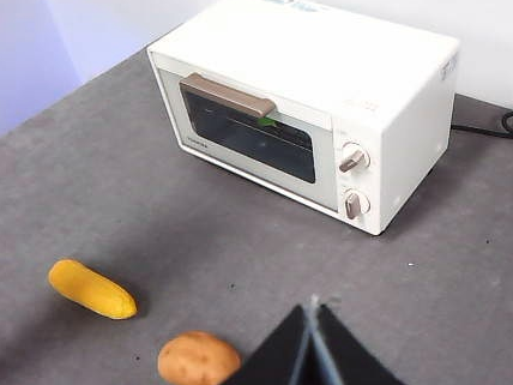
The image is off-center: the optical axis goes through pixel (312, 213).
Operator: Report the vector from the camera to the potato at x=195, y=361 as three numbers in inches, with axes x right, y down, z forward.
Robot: -4.8, 6.1, 22.2
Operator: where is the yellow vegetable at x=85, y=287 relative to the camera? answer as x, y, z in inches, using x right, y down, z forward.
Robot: -10.9, 3.6, 26.1
